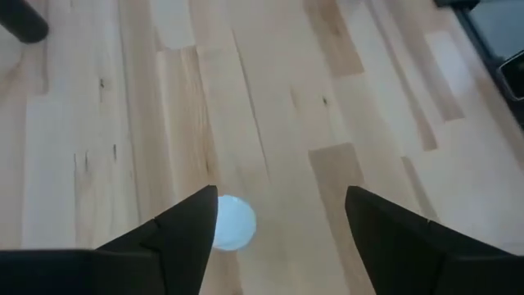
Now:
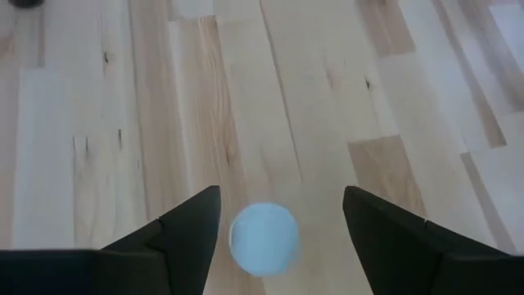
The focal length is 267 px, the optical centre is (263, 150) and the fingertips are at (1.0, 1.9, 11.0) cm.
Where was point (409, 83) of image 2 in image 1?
[359, 99]
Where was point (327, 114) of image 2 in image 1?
[291, 127]
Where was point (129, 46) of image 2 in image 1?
[122, 73]
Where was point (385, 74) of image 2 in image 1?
[339, 93]
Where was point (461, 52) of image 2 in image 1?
[402, 72]
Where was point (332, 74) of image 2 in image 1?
[295, 93]
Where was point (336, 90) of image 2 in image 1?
[299, 108]
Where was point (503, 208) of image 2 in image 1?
[435, 200]
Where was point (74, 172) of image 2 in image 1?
[76, 183]
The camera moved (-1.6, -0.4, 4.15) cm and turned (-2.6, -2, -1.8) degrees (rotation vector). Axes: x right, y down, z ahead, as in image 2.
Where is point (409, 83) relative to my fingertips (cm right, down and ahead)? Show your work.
Match in image 1: (359, 99)
Lens distortion: small
Corrected for the turn = (359, 99) rotated by (2.6, 2, 1.8) degrees = (372, 89)
Disparity in x = 372 - 409 = -37 px
Pixels from centre = 372 - 263 = 109 px
Depth = (focal length * move right - pixels from centre * move ahead) / disparity = (267 * (-1.6) - 109 * 4.15) / (-37) = (-427.2 - 452.35) / (-37) = -879.55 / (-37) = 23.8 cm
Right of the camera: about 13.2 cm
Down from the camera: about -6.1 cm
From the fingertips = (right, down, depth) - fingertips = (13.2, -6.1, 23.8) - (1.0, 1.9, 11.0) = (12.2, -8.0, 12.8) cm
Between the fingers? no
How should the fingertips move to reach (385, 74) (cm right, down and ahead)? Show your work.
Match in image 1: (339, 93)
Lens distortion: small
Corrected for the turn = (339, 93) rotated by (2.6, 2, 1.8) degrees = (352, 82)
Disparity in x = 352 - 385 = -33 px
Pixels from centre = 352 - 263 = 89 px
Depth = (focal length * move right - pixels from centre * move ahead) / disparity = (267 * (-1.6) - 89 * 4.15) / (-33) = (-427.2 - 369.35) / (-33) = -796.55 / (-33) = 24.1 cm
Right of the camera = (x - centre x) * depth / focal length = (385 - 263) * 24.1 / 267 = 11.0 cm
Down from the camera = (y - centre y) * depth / focal length = (74 - 150) * 24.1 / 267 = -6.9 cm
From the fingertips = (right, down, depth) - fingertips = (11.0, -6.9, 24.1) - (1.0, 1.9, 11.0) = (10.0, -8.8, 13.1) cm
Between the fingers? no
